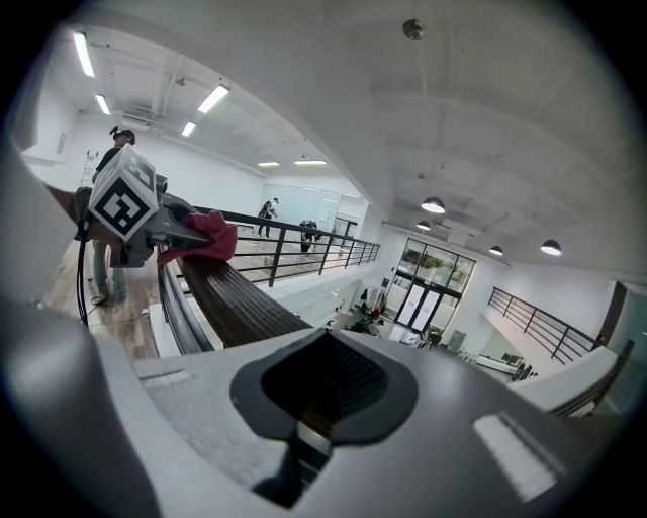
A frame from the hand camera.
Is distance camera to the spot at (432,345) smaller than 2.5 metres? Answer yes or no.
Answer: No.
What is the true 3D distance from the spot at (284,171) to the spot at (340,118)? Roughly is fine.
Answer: About 5.1 metres.
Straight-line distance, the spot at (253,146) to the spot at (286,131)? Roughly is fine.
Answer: About 2.3 metres.
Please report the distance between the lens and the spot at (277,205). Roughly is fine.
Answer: About 6.2 metres.
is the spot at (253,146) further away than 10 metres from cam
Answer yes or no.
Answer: No.
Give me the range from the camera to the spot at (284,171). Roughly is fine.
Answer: About 6.0 metres.
